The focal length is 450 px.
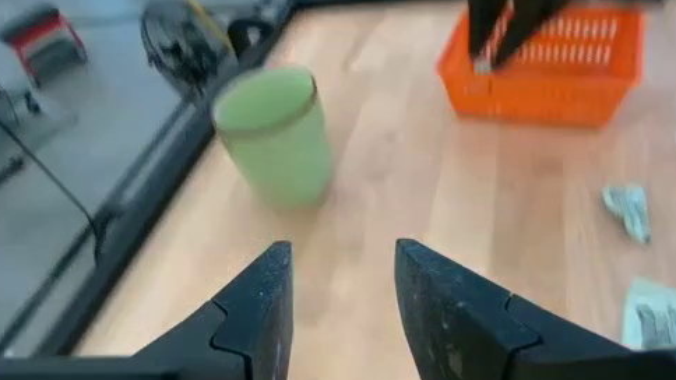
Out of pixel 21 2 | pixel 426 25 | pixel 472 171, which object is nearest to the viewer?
pixel 472 171

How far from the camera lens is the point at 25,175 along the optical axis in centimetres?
216.3

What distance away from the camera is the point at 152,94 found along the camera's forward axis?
2423 mm

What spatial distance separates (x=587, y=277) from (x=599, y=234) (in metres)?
0.038

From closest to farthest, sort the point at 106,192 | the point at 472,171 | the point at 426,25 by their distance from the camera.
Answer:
the point at 472,171, the point at 426,25, the point at 106,192

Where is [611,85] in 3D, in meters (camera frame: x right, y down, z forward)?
(0.202, -0.078, 0.351)

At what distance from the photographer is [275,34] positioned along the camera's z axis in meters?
0.616

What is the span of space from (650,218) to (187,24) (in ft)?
5.493

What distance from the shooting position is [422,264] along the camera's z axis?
0.092m

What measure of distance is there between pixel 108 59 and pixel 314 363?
3140 mm

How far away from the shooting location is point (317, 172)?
1.244ft

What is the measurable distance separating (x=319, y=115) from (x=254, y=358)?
299 mm

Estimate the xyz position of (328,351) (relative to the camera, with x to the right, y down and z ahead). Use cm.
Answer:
(-0.7, 11.0, 31.2)

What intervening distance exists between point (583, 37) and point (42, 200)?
2.234 metres

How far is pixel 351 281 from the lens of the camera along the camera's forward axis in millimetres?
344

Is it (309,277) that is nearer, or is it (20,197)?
(309,277)

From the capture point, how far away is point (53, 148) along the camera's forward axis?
2.270 m

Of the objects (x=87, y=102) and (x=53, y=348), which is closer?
(x=53, y=348)

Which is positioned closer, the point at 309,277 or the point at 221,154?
the point at 309,277

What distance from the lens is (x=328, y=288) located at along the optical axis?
345 millimetres

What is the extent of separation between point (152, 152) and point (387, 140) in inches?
72.45

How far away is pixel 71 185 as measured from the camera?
201.9cm

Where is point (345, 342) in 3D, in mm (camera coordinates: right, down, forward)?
(4, 104, 313)
